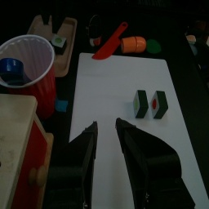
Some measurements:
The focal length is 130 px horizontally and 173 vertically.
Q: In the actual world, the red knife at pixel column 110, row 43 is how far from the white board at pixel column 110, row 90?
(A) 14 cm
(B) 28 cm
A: (A)
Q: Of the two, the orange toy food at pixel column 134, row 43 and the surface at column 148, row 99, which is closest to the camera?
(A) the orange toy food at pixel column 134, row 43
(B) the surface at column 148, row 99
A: (B)
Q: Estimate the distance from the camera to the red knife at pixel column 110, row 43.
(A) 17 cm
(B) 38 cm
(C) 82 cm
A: (B)
